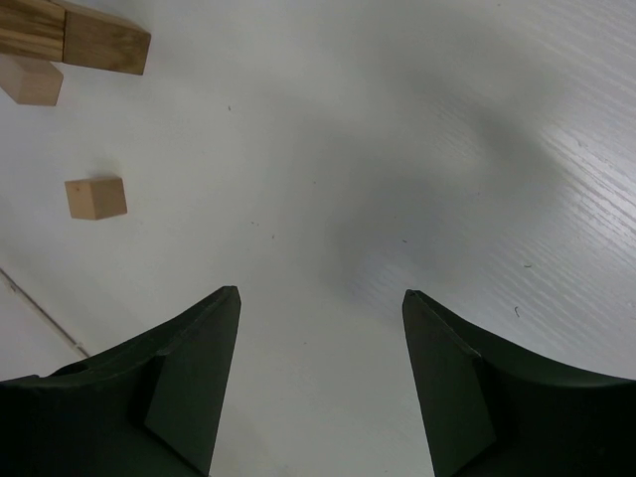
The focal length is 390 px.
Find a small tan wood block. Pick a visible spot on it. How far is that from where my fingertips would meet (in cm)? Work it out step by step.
Where the fingertips would meet: at (317, 300), depth ~ 14.9 cm
Small tan wood block: at (95, 199), depth ~ 29.9 cm
Forward = object depth - fingertip depth = 29.9 - 14.9 = 15.0 cm
Right of the fingertips ~ -17.4 cm
Down from the fingertips ~ -5.6 cm
Straight-line distance = sqrt(forward**2 + right**2 + down**2) = sqrt(15.0**2 + (-17.4)**2 + (-5.6)**2) = 23.6 cm
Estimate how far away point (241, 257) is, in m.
0.289
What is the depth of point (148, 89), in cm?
28.5
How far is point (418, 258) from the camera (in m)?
0.236
